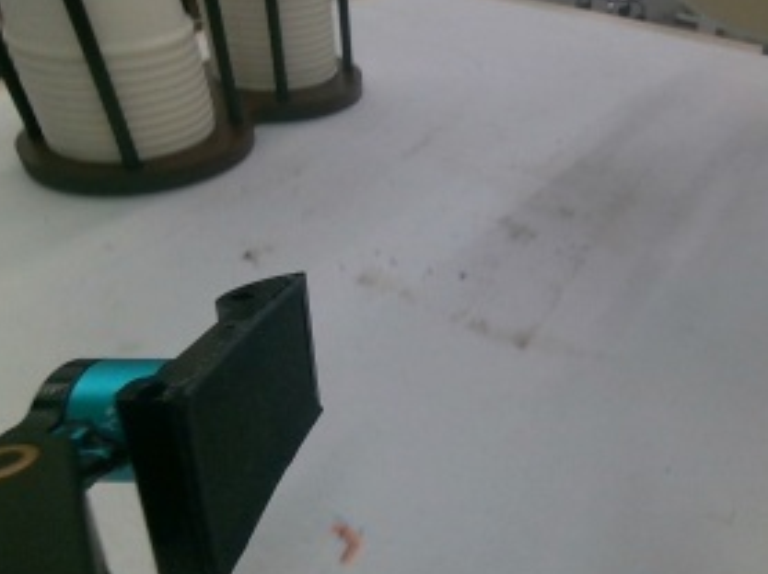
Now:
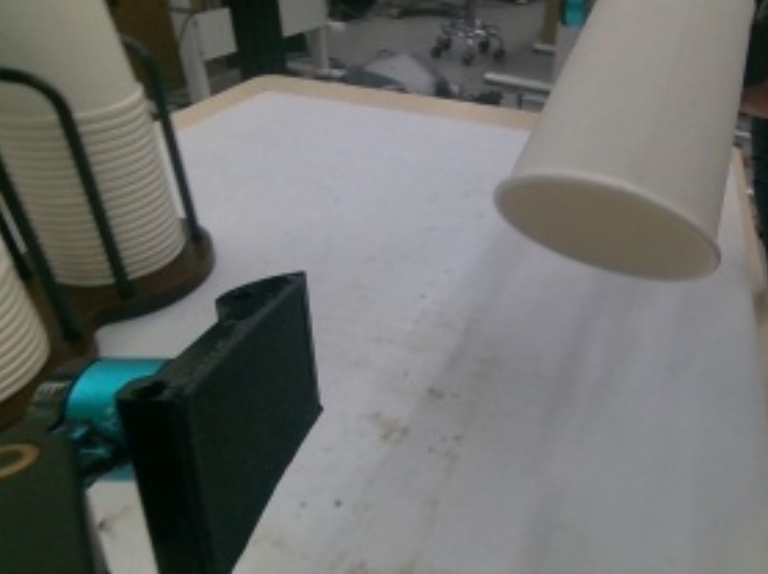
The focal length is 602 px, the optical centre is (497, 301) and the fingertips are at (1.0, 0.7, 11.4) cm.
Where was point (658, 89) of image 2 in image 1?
out of view
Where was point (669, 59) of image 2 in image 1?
out of view
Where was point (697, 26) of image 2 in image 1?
out of view
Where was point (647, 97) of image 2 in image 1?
out of view
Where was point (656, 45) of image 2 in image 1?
out of view
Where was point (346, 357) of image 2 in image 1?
[479, 175]
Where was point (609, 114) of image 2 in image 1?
out of view
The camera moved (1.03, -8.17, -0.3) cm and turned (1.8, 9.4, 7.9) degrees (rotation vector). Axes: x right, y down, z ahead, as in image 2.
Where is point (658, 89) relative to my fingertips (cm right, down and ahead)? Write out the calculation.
Same point in image 1: out of view, so can't triangulate
Depth by eye: about 16.7 cm
Right of the camera = (x - centre x) * depth / focal length = (658 - 497) * 16.7 / 602 = 4.5 cm
Down from the camera = (y - centre y) * depth / focal length = (89 - 301) * 16.7 / 602 = -5.9 cm
From the fingertips = (right, down, depth) - fingertips = (4.5, -5.9, 16.7) - (1.0, 0.7, 11.4) = (3.5, -6.6, 5.3) cm
Between the fingers? no
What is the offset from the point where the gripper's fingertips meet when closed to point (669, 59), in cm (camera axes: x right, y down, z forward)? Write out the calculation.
Same point in image 1: out of view, so can't triangulate
Depth by eye: about 17.3 cm
Right of the camera = (x - centre x) * depth / focal length = (669 - 497) * 17.3 / 602 = 4.9 cm
Down from the camera = (y - centre y) * depth / focal length = (59 - 301) * 17.3 / 602 = -7.0 cm
From the fingertips = (right, down, depth) - fingertips = (4.9, -7.0, 17.3) - (1.0, 0.7, 11.4) = (3.9, -7.7, 5.9) cm
Between the fingers? no
